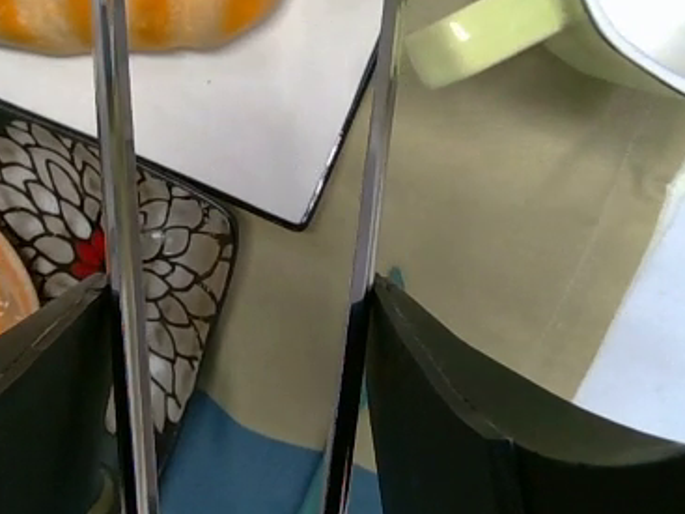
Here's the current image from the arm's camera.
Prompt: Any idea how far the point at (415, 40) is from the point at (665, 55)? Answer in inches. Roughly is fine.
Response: 4 in

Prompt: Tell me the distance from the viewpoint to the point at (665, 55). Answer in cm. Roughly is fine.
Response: 25 cm

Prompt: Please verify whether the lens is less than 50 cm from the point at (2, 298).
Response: yes

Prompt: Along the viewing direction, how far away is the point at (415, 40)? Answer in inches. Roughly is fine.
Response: 7 in

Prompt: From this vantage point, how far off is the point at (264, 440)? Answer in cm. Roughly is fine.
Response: 31 cm

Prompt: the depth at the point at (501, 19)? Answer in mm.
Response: 173 mm

